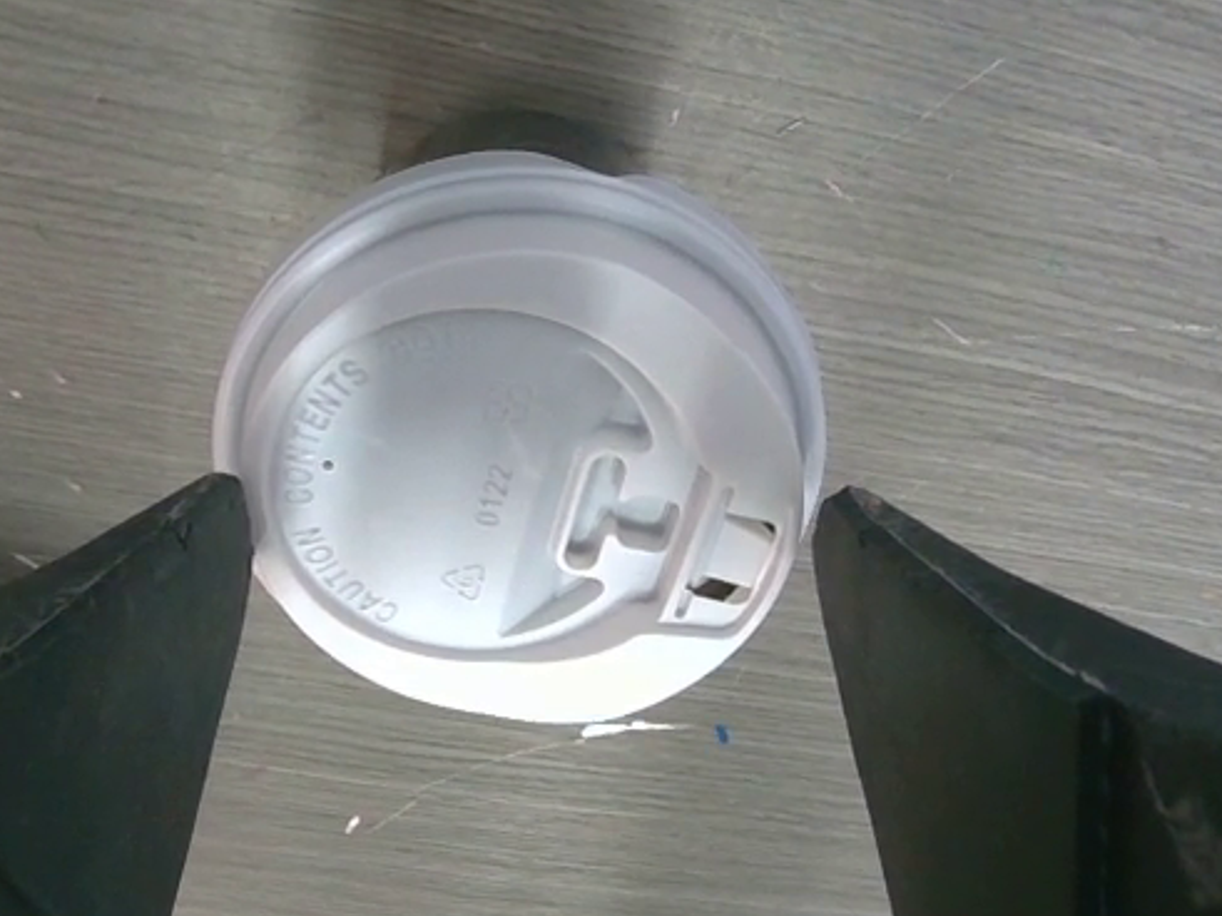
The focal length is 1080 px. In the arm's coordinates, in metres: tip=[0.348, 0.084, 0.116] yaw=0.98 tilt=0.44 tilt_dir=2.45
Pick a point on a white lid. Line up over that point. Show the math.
White lid: at (516, 416)
Going straight down, the gripper lands at: (530, 500)
Gap right in the picture ≈ -0.002 m
Gap up in the picture ≈ 0.014 m
Picture right, in the arm's axes = (cos(yaw), sin(yaw)) = (cos(0.98), sin(0.98)) = (0.557, 0.830)
Picture up, in the arm's axes = (-sin(yaw), cos(yaw)) = (-0.830, 0.557)
Move = gap right · picture right + gap up · picture up = -0.002 · (0.557, 0.830) + 0.014 · (-0.830, 0.557) = (-0.013, 0.006) m
New position = tip + move = (0.348, 0.084) + (-0.013, 0.006) = (0.335, 0.090) m
Length of the move = √((-0.013)² + 0.006²) = 0.014 m
Already lined up (within 0.02 m)? 0.014 < 0.02, so yes
